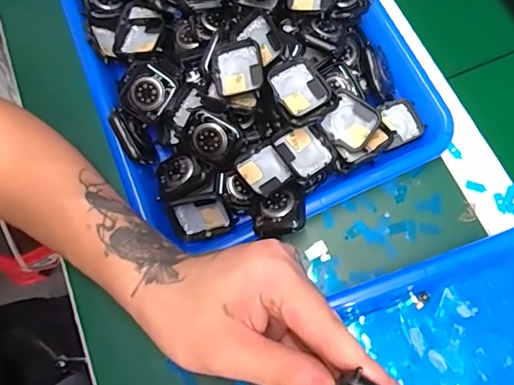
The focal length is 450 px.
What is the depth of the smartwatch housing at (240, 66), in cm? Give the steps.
Edge pixels: (235, 40), (235, 97)
Real size ~ 4.3 cm
Size in pixels = 97 - 40 = 57 px
Distance = focal length * real size / size in pixels = 450 * 4.3 / 57 = 33.9 cm
